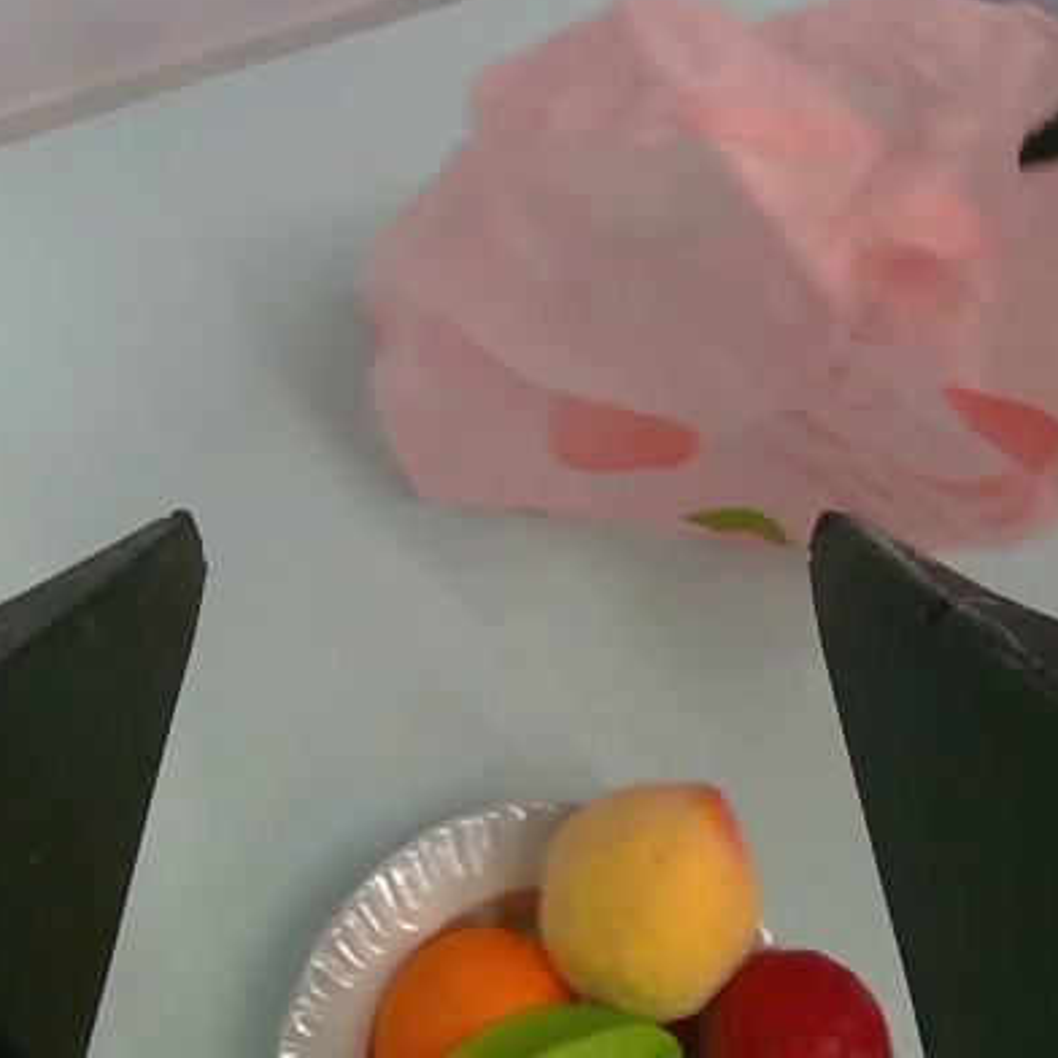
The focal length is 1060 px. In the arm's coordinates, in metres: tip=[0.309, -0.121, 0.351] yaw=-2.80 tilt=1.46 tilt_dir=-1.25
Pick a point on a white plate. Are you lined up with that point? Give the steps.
White plate: at (376, 927)
Where the gripper would land if lowered straight down: (373, 896)
Offset right in the picture ≈ 0.003 m
Offset up in the picture ≈ -0.010 m
Picture right, in the arm's axes = (cos(yaw), sin(yaw)) = (cos(-2.80), sin(-2.80)) = (-0.942, -0.335)
Picture up, in the arm's axes = (-sin(yaw), cos(yaw)) = (0.335, -0.942)
Move = offset right · picture right + offset up · picture up = 0.003 · (-0.942, -0.335) + (-0.010) · (0.335, -0.942) = (-0.006, 0.008) m
Target = tip + move = (0.309, -0.121) + (-0.006, 0.008) = (0.303, -0.113) m
Length of the move = √((-0.006)² + 0.008²) = 0.010 m
Lined up (within 0.02 m)? 0.010 < 0.02, so yes
